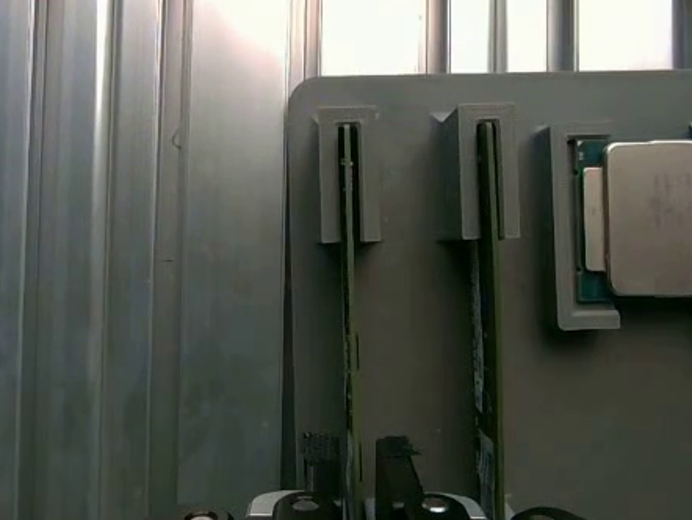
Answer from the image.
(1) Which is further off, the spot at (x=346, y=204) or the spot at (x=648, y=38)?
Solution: the spot at (x=648, y=38)
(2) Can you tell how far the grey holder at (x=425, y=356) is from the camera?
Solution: 18cm
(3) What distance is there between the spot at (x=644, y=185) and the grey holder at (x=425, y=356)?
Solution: 8cm
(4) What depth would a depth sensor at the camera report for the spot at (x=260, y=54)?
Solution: 19cm
